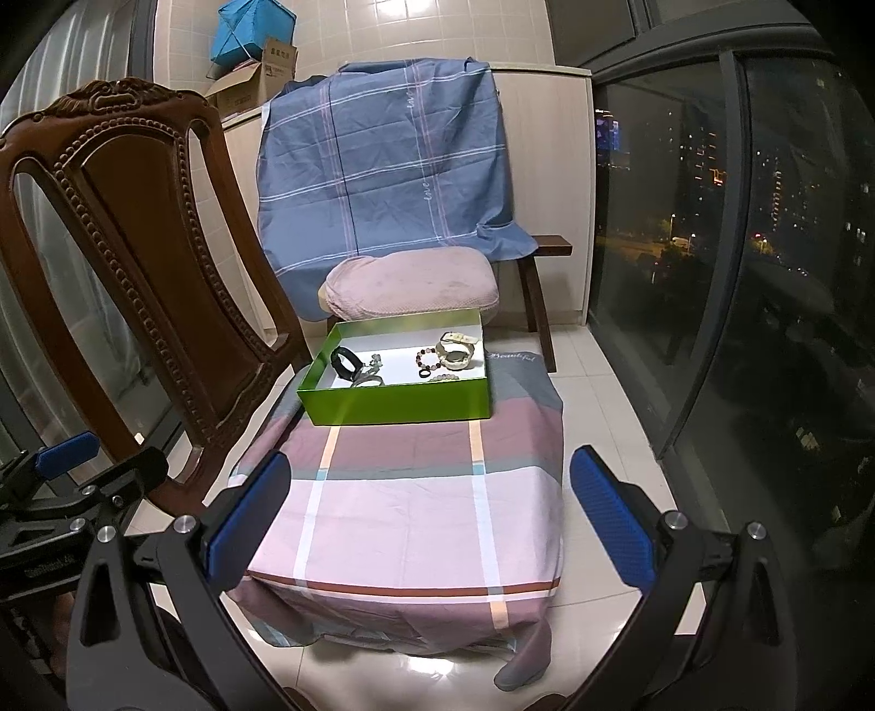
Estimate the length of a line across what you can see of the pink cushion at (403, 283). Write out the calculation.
Real size ≈ 39.2 cm
Endpoints: (325, 283), (496, 283)
Apparent size = 496 - 325 = 171 px
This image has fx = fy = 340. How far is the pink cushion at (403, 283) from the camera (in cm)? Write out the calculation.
Distance from the camera = focal length · real size / apparent size = 340 · 39.2 / 171 = 77.9 cm
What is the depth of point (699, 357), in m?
0.61
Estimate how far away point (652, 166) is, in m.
0.73
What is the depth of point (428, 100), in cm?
93.1
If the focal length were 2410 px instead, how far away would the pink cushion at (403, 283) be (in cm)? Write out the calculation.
Distance from the camera = focal length · real size / apparent size = 2410 · 39.2 / 171 = 552.5 cm
